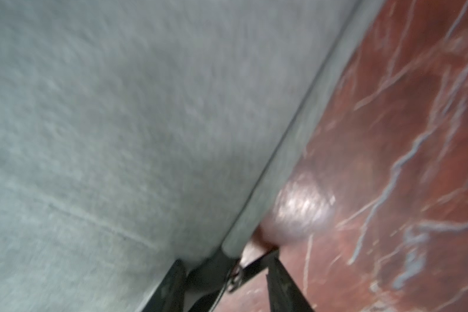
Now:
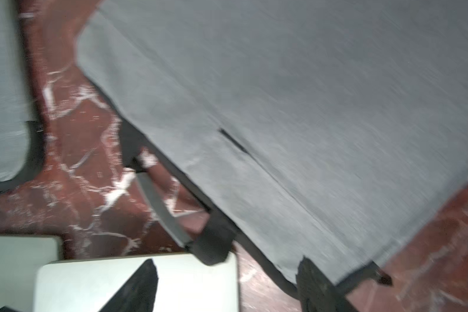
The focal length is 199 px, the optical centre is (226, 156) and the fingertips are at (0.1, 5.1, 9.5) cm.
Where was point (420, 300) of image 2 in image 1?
[388, 250]
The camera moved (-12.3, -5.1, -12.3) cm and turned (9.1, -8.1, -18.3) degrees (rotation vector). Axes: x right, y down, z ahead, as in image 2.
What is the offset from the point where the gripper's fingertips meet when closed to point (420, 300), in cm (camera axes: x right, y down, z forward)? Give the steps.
In image 1: (388, 250)
Lens distortion: small, but non-square pixels can throw off triangulation
Depth by eye ≈ 20.7 cm
Right of the camera ≈ 20.3 cm
Down from the camera ≈ 14.1 cm
Offset = (right, down, depth) − fingertips = (20.3, 14.1, 20.7) − (0.1, 5.1, 9.5) = (20.2, 9.0, 11.2) cm
Between the fingers? no
